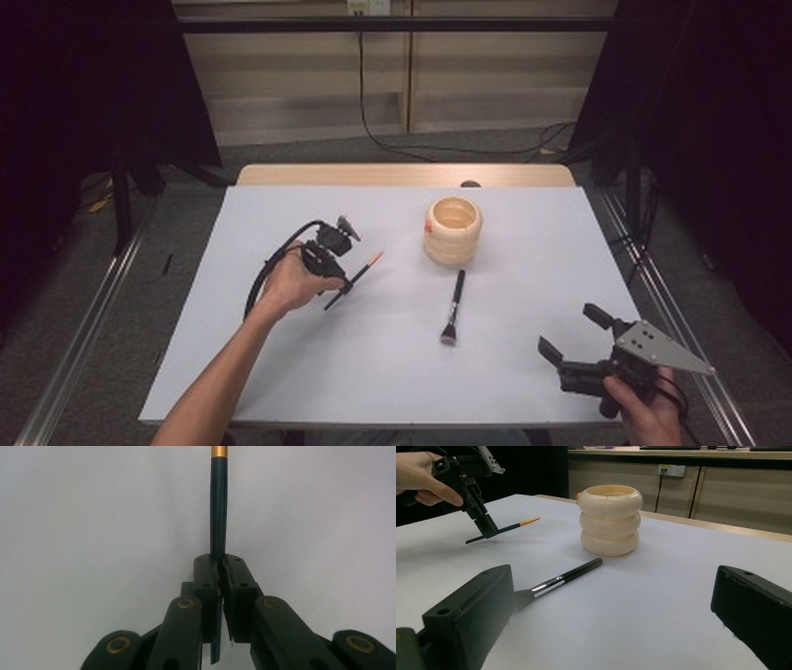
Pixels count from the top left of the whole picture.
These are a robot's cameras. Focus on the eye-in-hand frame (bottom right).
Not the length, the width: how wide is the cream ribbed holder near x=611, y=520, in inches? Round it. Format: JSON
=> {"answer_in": 4}
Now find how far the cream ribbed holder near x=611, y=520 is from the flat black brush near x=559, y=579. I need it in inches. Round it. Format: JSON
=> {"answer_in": 5}
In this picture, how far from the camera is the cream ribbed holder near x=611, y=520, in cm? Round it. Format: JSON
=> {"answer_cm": 30}
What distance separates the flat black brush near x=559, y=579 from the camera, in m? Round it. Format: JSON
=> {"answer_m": 0.27}
